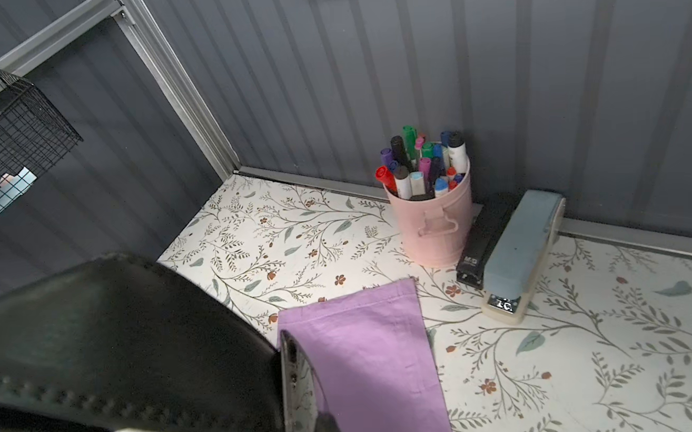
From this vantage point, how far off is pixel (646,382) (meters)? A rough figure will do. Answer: about 0.33 m
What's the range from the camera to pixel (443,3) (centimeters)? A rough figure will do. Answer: about 38 cm
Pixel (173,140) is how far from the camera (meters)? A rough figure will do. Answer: about 0.71 m
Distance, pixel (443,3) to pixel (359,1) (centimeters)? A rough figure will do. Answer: about 10 cm
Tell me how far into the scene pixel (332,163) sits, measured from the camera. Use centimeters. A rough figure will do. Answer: about 67 cm
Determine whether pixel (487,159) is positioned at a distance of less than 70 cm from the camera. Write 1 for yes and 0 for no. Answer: 1
